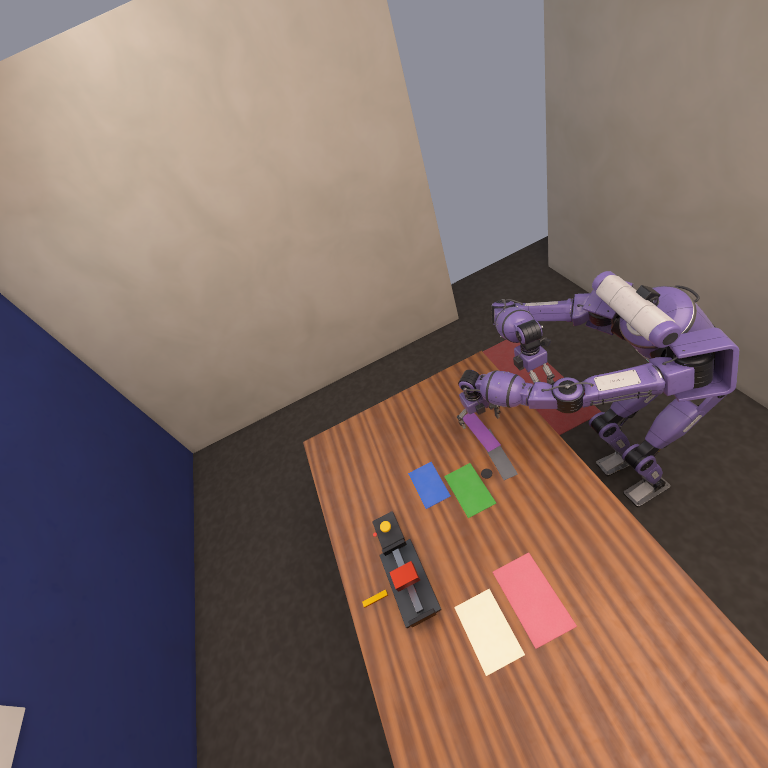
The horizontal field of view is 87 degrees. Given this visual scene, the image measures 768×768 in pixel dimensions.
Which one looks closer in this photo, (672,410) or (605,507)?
(605,507)

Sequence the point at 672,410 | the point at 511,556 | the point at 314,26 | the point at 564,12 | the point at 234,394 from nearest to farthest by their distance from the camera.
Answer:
1. the point at 511,556
2. the point at 672,410
3. the point at 314,26
4. the point at 564,12
5. the point at 234,394

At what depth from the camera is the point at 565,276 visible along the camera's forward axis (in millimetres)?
3349

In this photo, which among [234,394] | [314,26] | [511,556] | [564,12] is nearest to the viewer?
[511,556]

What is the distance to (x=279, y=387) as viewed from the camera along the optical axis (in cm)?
322.2

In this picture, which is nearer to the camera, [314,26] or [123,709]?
[123,709]

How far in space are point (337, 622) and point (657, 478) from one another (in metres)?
1.746

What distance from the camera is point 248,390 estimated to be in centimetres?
313.6

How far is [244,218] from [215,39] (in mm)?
797

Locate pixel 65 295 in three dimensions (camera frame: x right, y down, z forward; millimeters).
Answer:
(-1800, -500, 2296)

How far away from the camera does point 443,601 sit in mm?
1349

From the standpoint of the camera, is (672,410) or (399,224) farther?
(399,224)

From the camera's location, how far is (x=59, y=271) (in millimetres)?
2213

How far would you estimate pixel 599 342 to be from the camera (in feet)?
9.240

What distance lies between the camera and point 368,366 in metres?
3.379

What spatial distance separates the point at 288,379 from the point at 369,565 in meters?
1.970

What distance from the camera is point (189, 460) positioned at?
3.224 m

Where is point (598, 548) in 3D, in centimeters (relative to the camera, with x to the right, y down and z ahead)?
(69.3, 53.2, 131.2)

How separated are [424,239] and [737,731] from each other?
2.697 m

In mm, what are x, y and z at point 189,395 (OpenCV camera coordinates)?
(-1428, 84, 2982)

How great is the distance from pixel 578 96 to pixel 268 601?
3432mm

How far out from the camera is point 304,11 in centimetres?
190.5

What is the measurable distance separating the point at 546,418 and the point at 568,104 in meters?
1.917
